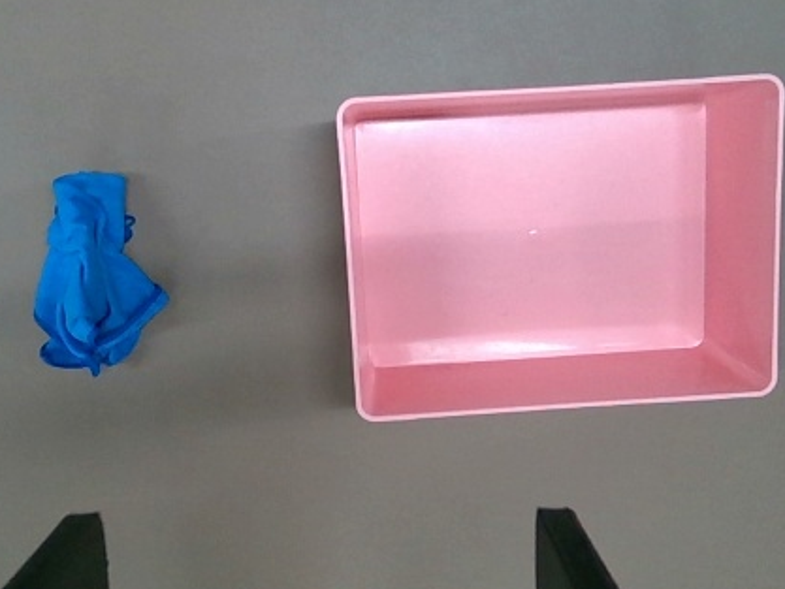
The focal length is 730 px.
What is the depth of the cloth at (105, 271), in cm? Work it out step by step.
Physical span ~ 16.2 cm
Edge pixels: (90, 370), (121, 175)
Apparent span = sqrt((121 - 90)**2 + (370 - 175)**2) = 197 px
Depth = focal length * physical span / apparent span = 730 * 16.2 / 197 = 60.0 cm
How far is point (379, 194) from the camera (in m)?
0.623
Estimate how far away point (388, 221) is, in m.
0.627
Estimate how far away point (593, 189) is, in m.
0.623
